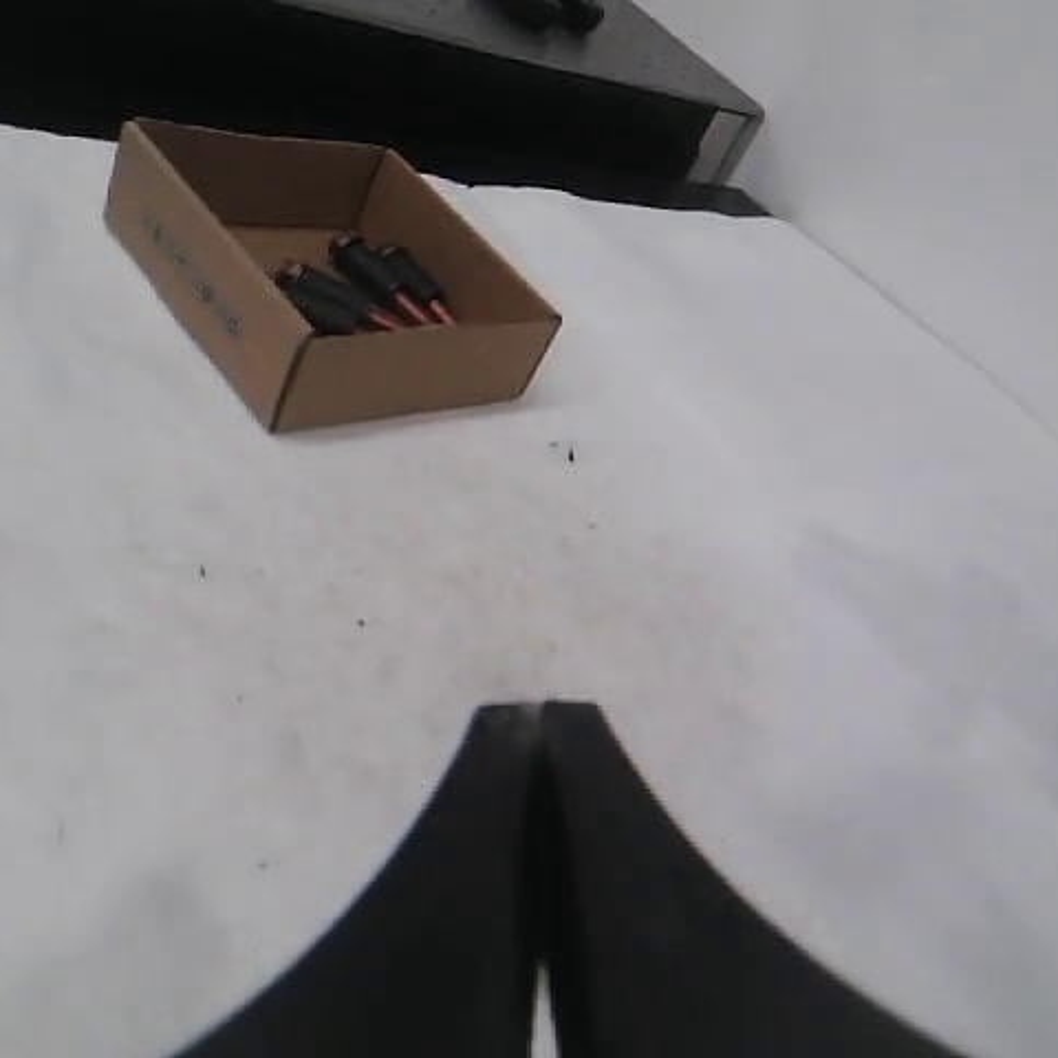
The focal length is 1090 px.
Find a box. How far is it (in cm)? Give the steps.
Location: (408, 373)
Edges: (164, 122), (450, 409)
Span in the image = sqrt((450 - 164)**2 + (409 - 122)**2) = 405 px
Real span ~ 17.7 cm
Depth = focal length * real span / span in the image = 1090 * 17.7 / 405 = 47.6 cm
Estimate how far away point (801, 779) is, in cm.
42.2
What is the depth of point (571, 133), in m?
0.843
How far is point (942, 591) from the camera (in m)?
0.587
